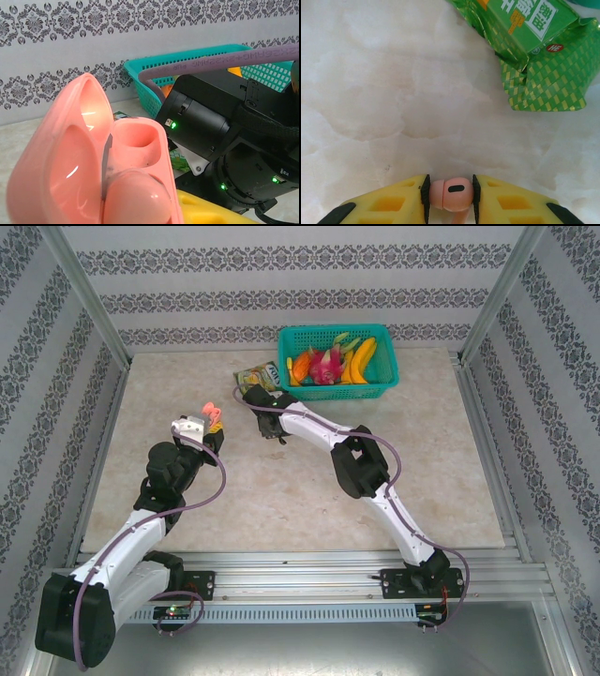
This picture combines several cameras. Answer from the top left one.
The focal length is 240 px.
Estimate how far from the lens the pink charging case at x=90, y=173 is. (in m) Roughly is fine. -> 0.06 m
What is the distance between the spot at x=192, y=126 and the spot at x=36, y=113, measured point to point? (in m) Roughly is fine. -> 0.45 m
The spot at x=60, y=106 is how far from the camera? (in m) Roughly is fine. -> 0.06 m
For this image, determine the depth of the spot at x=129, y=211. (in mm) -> 55 mm
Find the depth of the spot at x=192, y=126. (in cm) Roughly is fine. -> 19 cm
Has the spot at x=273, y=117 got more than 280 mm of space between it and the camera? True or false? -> false
